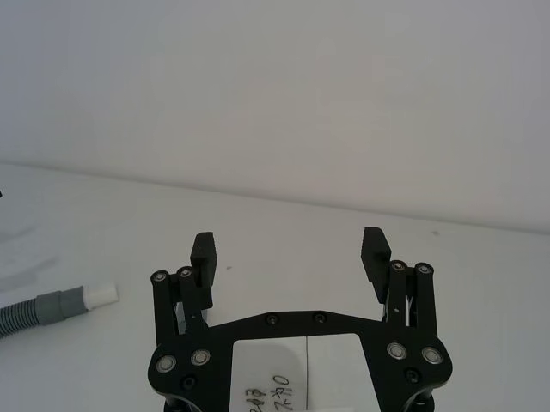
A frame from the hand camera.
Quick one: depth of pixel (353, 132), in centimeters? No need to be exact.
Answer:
43 cm.
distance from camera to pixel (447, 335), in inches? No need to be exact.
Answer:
12 in.
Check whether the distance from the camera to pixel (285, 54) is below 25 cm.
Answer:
No.
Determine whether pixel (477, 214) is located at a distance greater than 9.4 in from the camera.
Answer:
Yes.
